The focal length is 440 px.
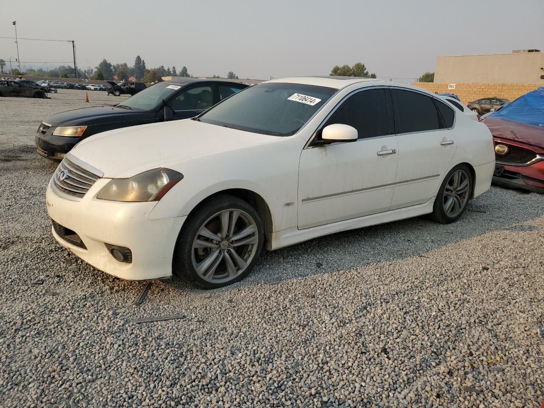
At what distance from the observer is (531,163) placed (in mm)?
6762

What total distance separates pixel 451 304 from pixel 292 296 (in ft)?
3.92

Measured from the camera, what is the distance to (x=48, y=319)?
9.25ft

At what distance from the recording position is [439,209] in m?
4.98

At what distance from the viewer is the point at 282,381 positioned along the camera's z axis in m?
2.39

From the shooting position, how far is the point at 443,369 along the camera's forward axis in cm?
255

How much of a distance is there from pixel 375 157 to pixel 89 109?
5.14 metres

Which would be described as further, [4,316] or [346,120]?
[346,120]

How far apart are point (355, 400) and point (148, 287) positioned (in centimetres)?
176

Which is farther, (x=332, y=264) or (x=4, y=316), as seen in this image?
(x=332, y=264)

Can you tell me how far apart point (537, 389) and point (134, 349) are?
229 centimetres

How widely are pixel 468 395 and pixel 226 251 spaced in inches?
73.0

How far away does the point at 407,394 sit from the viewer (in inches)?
92.7

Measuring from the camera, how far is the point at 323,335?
2.83 metres

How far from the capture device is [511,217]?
560cm

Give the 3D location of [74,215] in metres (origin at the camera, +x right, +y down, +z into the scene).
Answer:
(-1.41, 0.08, 3.15)

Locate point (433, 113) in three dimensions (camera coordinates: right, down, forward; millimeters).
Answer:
(1780, -999, 4844)

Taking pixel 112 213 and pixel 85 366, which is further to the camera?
pixel 112 213

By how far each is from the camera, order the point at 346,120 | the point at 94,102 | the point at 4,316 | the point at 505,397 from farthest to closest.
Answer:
the point at 94,102 → the point at 346,120 → the point at 4,316 → the point at 505,397

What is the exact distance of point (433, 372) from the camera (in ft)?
8.29

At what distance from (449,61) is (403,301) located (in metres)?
56.9

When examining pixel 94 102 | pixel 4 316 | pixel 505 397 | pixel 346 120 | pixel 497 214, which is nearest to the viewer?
pixel 505 397

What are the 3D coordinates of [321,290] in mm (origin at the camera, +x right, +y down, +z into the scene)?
(386, 672, 3402)
